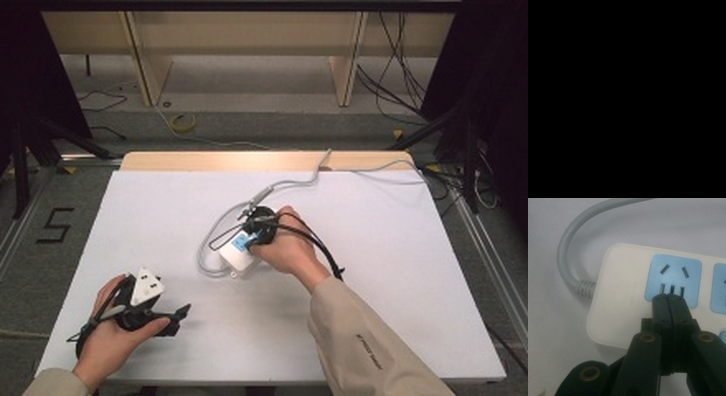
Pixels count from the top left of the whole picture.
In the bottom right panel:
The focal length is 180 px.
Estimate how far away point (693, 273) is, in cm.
12.1
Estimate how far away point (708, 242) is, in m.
0.161
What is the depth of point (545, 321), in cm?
14.4
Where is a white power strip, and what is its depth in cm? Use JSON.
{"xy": [620, 306], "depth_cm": 11.6}
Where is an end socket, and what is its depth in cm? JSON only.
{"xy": [672, 283], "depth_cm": 11.9}
